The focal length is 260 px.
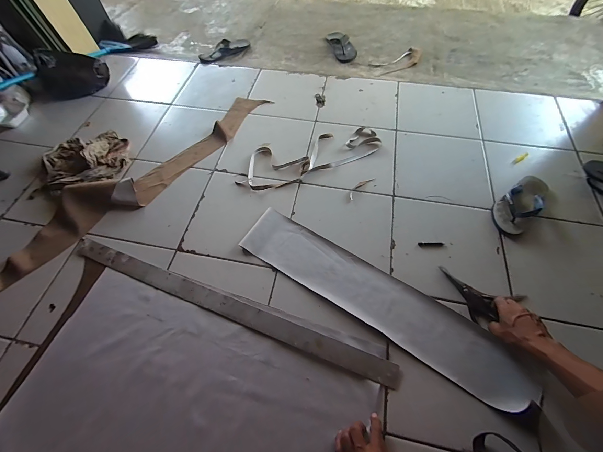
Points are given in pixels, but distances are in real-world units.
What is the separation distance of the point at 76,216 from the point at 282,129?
2.363ft

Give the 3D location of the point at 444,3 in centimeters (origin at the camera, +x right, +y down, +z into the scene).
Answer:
(99.4, -154.2, 177.7)

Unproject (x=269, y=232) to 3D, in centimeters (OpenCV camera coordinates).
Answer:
(-9.4, 1.9, 74.4)

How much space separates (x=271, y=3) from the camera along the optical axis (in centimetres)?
148.0

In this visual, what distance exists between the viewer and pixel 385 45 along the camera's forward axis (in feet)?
4.163

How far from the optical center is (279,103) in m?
1.021

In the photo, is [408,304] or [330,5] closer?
[408,304]

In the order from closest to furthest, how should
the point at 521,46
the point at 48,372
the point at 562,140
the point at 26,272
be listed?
the point at 48,372 < the point at 26,272 < the point at 562,140 < the point at 521,46

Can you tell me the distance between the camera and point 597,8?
4.815 ft

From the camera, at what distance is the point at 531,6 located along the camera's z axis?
1758 millimetres

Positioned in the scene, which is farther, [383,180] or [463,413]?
[383,180]

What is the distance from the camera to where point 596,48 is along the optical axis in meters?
1.196

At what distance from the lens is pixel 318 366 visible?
0.578 m

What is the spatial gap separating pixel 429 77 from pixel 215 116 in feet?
3.018

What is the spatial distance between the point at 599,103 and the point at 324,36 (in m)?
1.164

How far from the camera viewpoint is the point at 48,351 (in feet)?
1.983

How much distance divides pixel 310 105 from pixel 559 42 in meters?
1.263

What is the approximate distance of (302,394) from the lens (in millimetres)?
558

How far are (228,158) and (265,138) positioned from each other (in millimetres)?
153

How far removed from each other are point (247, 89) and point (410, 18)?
1031 mm

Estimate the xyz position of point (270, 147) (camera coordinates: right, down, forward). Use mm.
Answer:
(-112, -278, 910)

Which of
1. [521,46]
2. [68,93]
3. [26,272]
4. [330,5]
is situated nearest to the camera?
[26,272]

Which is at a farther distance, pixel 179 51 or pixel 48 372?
pixel 179 51
